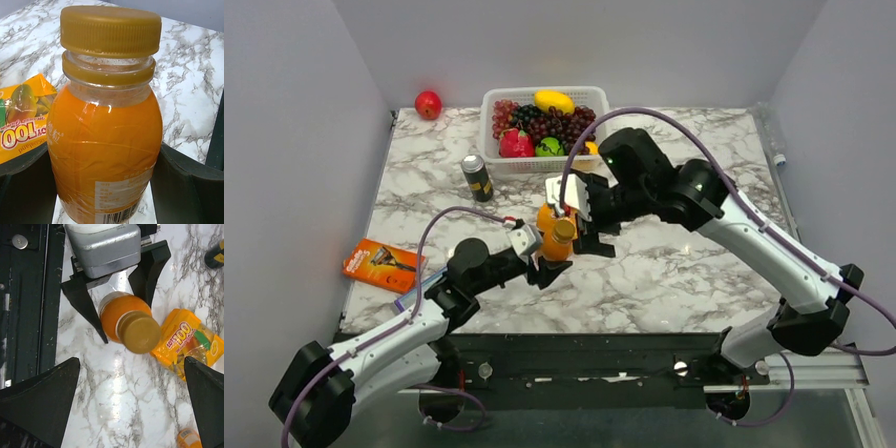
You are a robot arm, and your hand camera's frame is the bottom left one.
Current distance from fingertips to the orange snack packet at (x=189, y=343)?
I estimate 285 mm.
